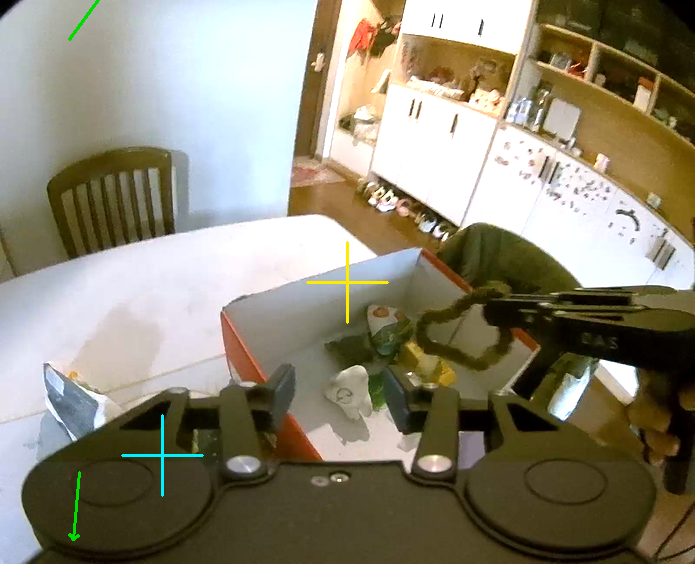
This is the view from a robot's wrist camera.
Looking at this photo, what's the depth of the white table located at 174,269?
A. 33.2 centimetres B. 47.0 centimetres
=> B. 47.0 centimetres
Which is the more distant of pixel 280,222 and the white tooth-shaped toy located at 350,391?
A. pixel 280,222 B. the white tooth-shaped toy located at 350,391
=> A. pixel 280,222
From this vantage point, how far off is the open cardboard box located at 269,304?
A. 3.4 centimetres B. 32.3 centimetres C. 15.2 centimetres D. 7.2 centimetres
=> B. 32.3 centimetres
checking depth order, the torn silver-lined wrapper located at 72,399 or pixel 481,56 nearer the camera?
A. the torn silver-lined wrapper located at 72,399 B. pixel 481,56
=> A. the torn silver-lined wrapper located at 72,399
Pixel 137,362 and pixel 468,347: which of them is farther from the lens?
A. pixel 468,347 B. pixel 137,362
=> A. pixel 468,347
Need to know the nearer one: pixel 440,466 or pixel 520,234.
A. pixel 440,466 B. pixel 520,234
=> A. pixel 440,466
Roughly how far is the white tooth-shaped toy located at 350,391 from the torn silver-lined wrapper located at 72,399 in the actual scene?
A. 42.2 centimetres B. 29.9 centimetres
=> B. 29.9 centimetres
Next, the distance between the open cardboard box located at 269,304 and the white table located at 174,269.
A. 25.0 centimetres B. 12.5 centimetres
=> A. 25.0 centimetres
